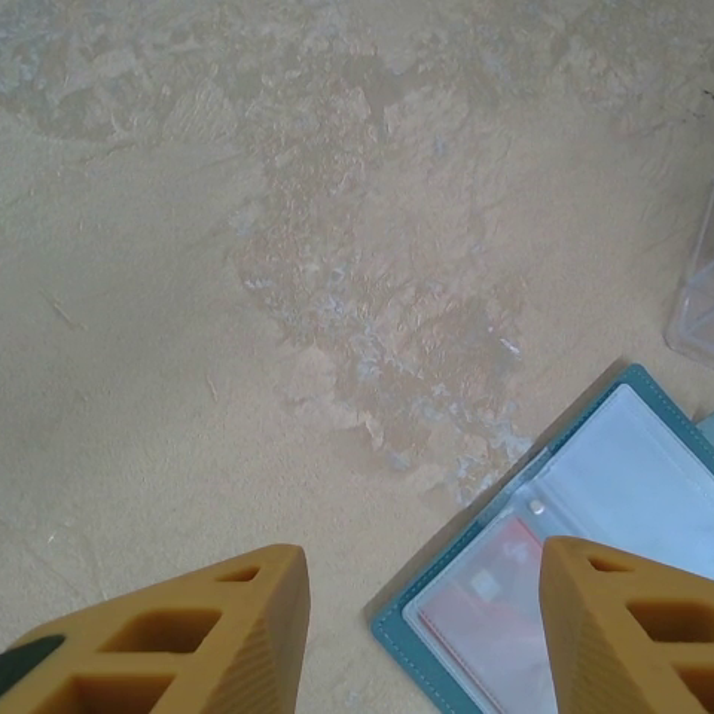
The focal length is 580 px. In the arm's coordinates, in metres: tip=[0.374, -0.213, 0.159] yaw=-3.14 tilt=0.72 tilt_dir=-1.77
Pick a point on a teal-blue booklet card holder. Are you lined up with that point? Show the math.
Teal-blue booklet card holder: pixel (631, 479)
Where the gripper would land if lowered straight down: (355, 526)
Offset right in the image ≈ 0.116 m
Offset up in the image ≈ 0.020 m
Image right, in the arm's axes = (cos(yaw), sin(yaw)) = (cos(-3.14), sin(-3.14)) = (-1.000, -0.002)
Image up, in the arm's axes = (-sin(yaw), cos(yaw)) = (0.002, -1.000)
Move = offset right × image right + offset up × image up = 0.116 × (-1.000, -0.002) + 0.020 × (0.002, -1.000) = (-0.116, -0.020) m
Target = tip + move = (0.374, -0.213) + (-0.116, -0.020) = (0.258, -0.233) m
Length of the move = √((-0.116)² + (-0.020)²) = 0.118 m
Lined up (within 0.02 m)? 0.118 ≥ 0.02, so no
